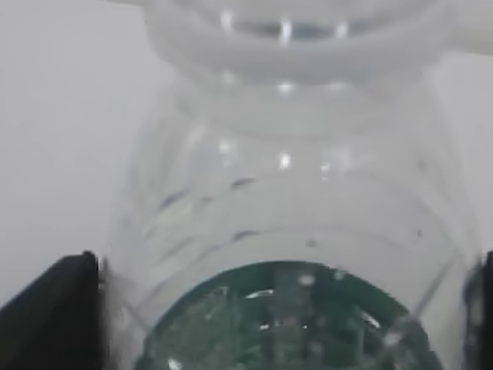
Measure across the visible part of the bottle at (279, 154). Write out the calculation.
Physical size ≈ 14.4 cm
Opposite edges: (135, 154), (453, 154)
Size in the image = 453 - 135 = 318 px
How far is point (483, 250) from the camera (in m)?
0.277
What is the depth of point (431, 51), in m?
0.401
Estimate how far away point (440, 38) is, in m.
0.422
